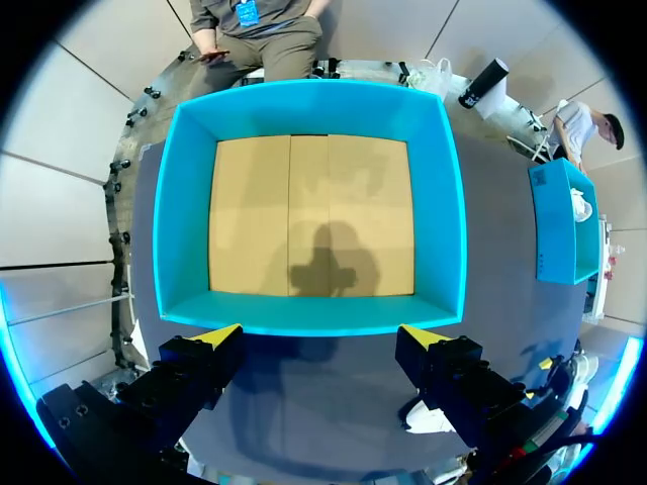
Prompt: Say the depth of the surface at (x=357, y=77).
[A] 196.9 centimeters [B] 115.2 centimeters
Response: [B]

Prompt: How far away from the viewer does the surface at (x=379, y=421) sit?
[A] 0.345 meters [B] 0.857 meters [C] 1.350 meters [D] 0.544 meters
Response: [A]

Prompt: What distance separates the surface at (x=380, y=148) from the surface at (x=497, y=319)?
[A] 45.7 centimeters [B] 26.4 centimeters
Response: [A]

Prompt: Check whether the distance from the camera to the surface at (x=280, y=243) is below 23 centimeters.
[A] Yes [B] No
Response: [B]

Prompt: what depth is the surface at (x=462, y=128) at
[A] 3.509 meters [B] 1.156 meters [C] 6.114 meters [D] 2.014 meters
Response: [B]

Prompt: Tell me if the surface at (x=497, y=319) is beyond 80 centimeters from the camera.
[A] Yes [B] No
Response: [B]

